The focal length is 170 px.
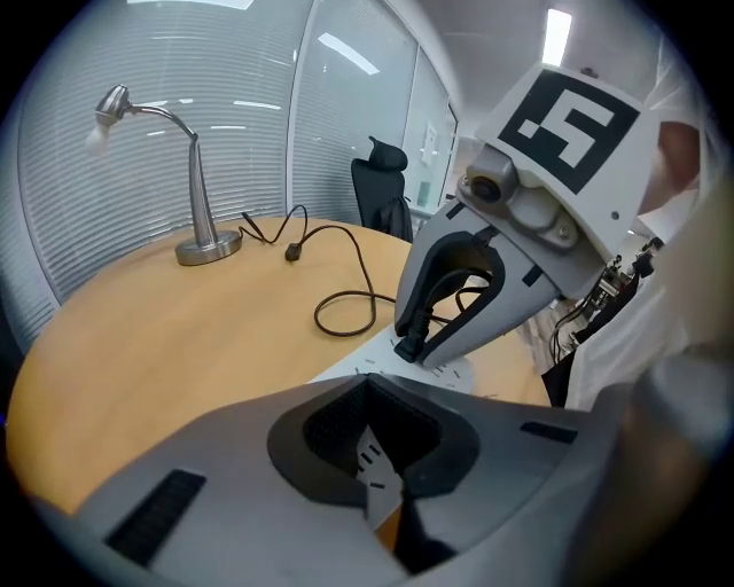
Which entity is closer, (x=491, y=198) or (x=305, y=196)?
(x=491, y=198)

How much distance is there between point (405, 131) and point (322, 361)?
1864 millimetres

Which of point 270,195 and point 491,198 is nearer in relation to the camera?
point 491,198

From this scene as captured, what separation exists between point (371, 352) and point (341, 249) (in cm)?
28.9

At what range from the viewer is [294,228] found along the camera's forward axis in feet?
1.661

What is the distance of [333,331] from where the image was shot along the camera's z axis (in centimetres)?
16.9

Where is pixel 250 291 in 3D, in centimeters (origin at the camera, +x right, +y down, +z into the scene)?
(-16.3, 0.2, 21.7)

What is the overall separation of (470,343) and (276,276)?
0.267 meters

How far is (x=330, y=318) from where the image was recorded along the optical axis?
0.193 meters

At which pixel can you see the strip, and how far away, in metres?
(457, 375), 0.130 metres

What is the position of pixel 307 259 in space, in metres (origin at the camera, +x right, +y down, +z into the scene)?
(-0.112, -0.059, 0.320)

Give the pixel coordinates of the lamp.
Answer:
(200, 206)

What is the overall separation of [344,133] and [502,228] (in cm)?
115.8

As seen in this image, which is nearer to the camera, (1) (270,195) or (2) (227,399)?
(2) (227,399)

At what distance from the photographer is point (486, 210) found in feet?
0.280

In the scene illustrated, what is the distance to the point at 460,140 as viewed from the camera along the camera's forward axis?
6.888 ft

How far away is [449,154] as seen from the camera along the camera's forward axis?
2163 millimetres

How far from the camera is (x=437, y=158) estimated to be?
1.994m

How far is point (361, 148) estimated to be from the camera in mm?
960
